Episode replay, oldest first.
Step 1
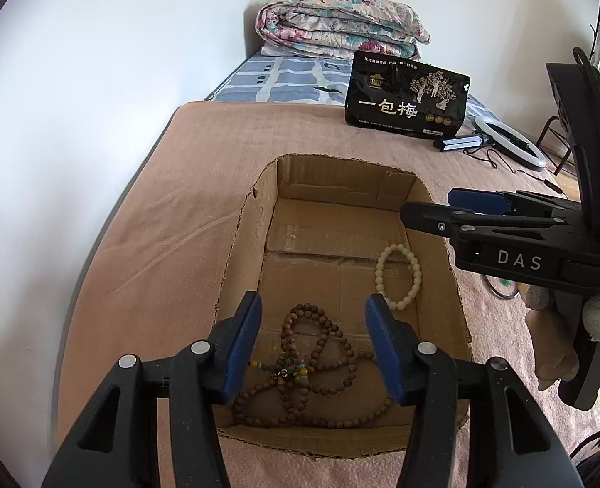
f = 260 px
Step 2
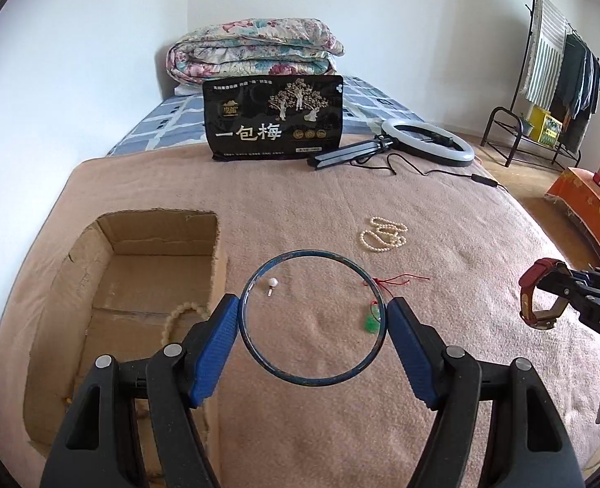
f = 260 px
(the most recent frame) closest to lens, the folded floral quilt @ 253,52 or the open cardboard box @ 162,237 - the open cardboard box
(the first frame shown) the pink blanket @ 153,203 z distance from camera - 30.0 cm
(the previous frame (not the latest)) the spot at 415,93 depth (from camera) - 37.8 cm
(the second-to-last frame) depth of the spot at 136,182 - 32.3 cm
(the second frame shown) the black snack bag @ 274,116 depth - 39.3 cm
